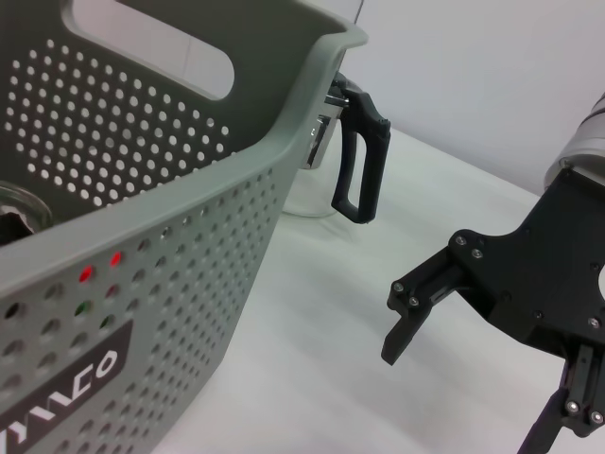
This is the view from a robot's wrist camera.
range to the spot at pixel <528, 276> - 10.4 in
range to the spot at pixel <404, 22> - 33.4 in
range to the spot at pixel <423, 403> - 14.2 in
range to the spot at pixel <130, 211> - 5.3 in
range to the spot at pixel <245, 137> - 12.1 in
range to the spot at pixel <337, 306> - 16.6 in
